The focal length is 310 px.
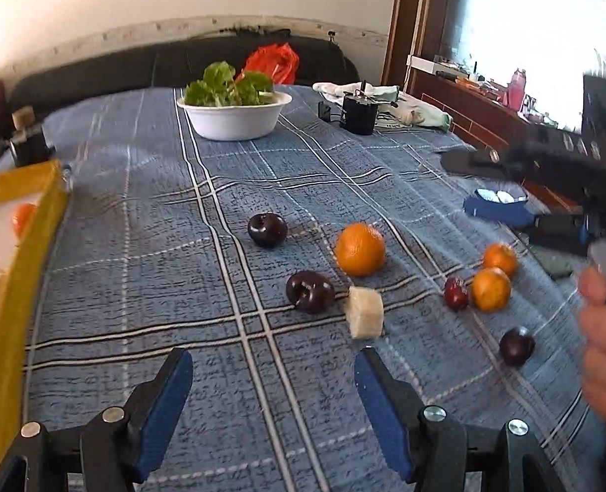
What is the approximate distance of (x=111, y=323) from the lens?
15.8cm

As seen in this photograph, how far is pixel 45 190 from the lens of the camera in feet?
0.632

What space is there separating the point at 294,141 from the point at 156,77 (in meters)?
1.215

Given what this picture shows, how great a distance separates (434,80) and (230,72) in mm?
1193

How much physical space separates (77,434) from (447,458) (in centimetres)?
10.0

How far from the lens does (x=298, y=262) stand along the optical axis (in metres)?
0.222

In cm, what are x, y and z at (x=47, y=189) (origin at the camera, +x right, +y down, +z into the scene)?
(-22.2, -5.6, 19.7)

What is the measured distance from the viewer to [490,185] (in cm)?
40.0

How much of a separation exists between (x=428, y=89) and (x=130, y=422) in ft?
5.127

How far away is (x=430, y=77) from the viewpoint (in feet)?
3.889

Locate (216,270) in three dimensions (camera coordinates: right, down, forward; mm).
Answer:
(-59, 17, 204)

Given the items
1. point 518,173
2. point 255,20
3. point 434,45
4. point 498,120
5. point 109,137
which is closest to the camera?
point 518,173

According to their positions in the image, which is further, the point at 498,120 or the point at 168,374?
the point at 498,120

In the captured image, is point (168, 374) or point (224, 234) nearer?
point (168, 374)

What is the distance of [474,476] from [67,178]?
453mm

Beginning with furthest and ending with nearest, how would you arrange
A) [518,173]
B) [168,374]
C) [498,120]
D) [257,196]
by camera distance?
[498,120], [257,196], [518,173], [168,374]

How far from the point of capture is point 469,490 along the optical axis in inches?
4.02

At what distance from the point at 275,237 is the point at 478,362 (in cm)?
17.1

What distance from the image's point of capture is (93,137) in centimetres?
37.3

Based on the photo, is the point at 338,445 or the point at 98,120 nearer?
the point at 338,445

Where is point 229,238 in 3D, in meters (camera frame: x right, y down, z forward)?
(-0.055, -0.006, 0.223)

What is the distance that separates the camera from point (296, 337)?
0.172 m

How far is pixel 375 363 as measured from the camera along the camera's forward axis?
99 millimetres
